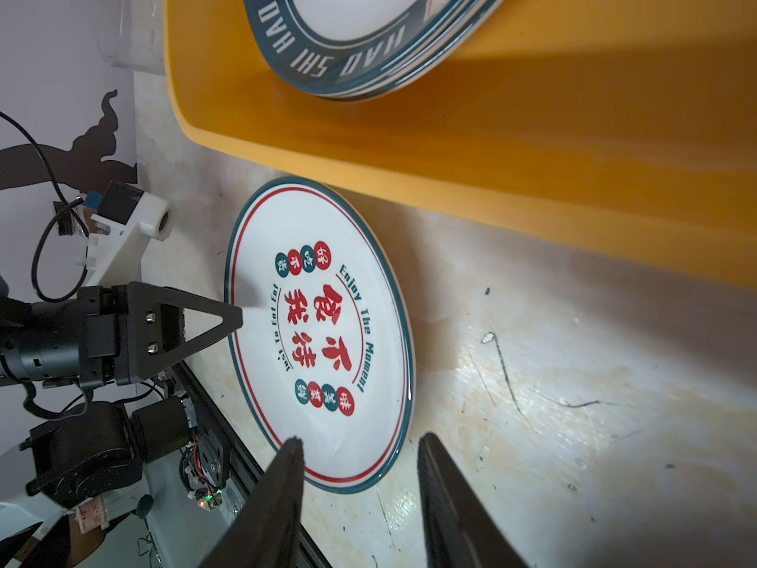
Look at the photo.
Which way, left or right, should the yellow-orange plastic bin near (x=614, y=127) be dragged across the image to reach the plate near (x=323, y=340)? left
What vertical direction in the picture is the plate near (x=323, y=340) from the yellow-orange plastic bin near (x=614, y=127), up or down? down
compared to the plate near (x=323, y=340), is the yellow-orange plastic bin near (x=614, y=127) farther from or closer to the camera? closer
